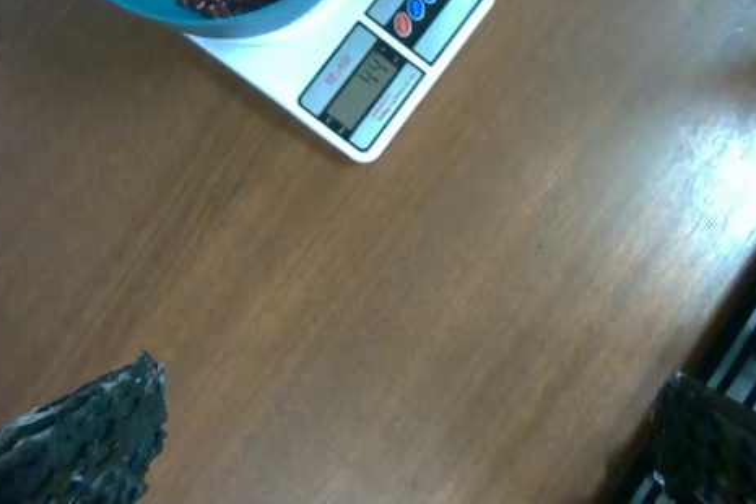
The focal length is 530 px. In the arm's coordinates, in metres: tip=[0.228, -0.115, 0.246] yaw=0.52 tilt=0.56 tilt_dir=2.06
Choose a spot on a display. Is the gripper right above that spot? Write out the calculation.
Display: pixel (376, 72)
Spot straight below the gripper: (410, 303)
Error right in the picture ~ -0.024 m
Error up in the picture ~ 0.151 m
Picture right, in the arm's axes = (cos(yaw), sin(yaw)) = (cos(0.52), sin(0.52)) = (0.868, 0.497)
Picture up, in the arm's axes = (-sin(yaw), cos(yaw)) = (-0.497, 0.868)
Move = error right * picture right + error up * picture up = -0.024 * (0.868, 0.497) + 0.151 * (-0.497, 0.868) = (-0.096, 0.119) m
Goal = tip + move = (0.228, -0.115) + (-0.096, 0.119) = (0.132, 0.004) m
Length of the move = sqrt((-0.096)**2 + 0.119**2) = 0.153 m
Lined up (within 0.02 m)? 0.153 >= 0.02, so no
